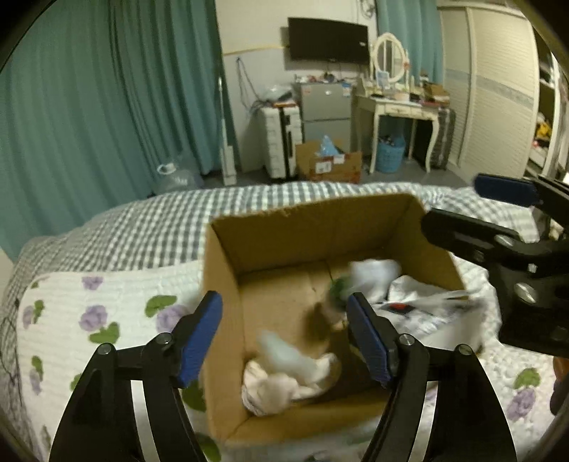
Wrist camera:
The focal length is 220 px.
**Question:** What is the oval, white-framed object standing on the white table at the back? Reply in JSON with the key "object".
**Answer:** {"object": "mirror"}

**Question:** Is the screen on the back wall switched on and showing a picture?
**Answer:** No, the screen is dark.

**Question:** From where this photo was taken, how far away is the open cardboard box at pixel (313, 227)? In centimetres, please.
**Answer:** 22.2

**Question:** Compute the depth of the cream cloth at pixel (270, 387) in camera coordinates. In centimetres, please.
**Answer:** 15.9

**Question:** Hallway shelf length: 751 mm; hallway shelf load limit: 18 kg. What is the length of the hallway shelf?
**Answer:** The hallway shelf is 751 mm long.

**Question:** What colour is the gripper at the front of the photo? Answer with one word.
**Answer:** Black

